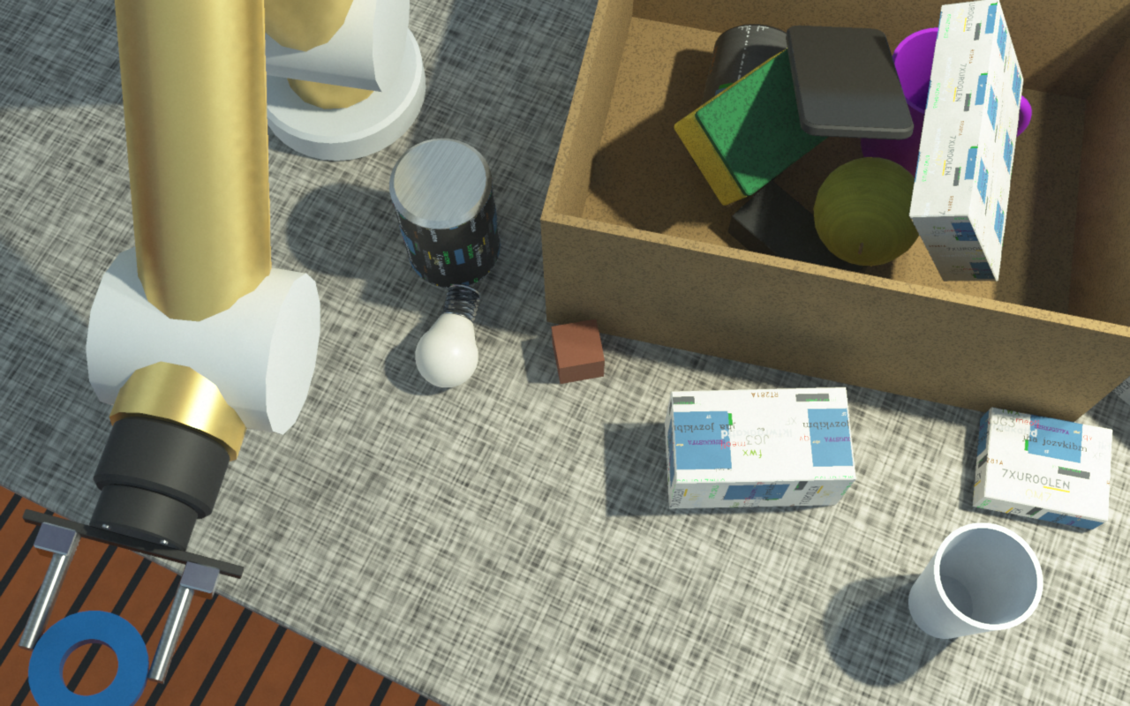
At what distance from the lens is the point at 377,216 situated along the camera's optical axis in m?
0.990

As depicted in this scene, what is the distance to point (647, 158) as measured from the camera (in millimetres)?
1004

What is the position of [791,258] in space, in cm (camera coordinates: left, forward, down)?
(-17.3, 93.7, -7.3)

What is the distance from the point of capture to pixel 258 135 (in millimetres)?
725

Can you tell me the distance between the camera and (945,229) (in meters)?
0.784

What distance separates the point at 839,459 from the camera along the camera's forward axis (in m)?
0.838

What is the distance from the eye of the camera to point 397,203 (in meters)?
0.872

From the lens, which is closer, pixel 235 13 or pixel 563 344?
pixel 235 13

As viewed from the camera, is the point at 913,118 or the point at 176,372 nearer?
the point at 176,372

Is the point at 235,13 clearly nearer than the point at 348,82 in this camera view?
Yes

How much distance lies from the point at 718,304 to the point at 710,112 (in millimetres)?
137

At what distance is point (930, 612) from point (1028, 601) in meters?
0.066

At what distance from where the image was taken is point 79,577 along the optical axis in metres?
1.804

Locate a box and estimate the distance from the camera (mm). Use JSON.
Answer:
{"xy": [968, 143], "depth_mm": 780}

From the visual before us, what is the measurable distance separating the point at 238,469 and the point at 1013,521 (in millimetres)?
572

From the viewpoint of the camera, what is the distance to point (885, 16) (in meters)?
0.981

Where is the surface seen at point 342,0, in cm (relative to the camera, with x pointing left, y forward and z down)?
(15.7, 85.9, -24.8)

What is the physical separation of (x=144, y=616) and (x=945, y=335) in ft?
4.446
